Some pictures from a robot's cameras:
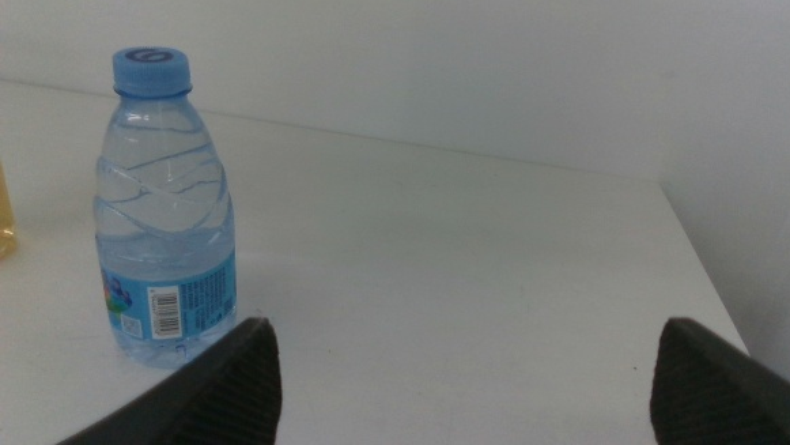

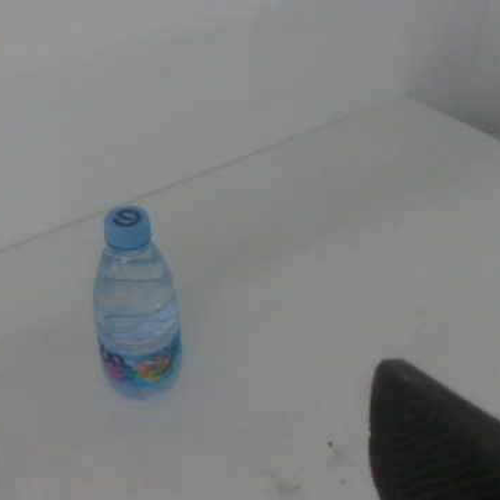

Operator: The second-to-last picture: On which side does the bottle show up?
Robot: left
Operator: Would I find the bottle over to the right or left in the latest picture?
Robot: left
